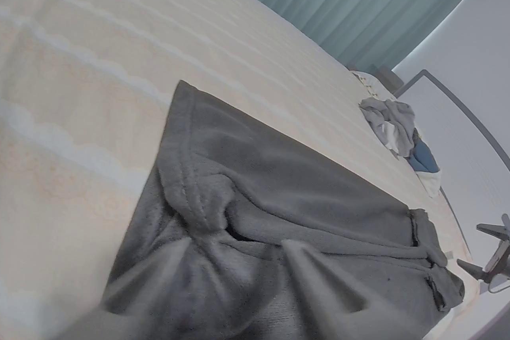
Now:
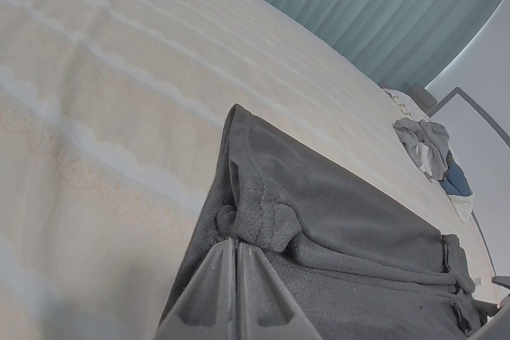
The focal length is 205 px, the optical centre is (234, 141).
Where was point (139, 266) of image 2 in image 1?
[74, 248]
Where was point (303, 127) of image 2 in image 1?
[259, 104]
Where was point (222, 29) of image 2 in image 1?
[179, 8]
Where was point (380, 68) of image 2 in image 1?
[347, 50]
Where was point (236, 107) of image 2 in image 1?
[180, 83]
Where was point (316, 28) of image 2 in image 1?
[283, 11]
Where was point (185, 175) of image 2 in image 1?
[124, 153]
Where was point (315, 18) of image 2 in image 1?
[282, 1]
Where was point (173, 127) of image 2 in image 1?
[114, 105]
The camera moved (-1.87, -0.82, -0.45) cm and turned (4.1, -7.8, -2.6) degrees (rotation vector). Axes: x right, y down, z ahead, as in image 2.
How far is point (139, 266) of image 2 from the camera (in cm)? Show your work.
In image 1: (74, 248)
Lens distortion: too large to triangulate
Depth: about 7.8 cm
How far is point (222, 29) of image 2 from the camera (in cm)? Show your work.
In image 1: (179, 8)
Lens distortion: too large to triangulate
Depth: about 32.1 cm
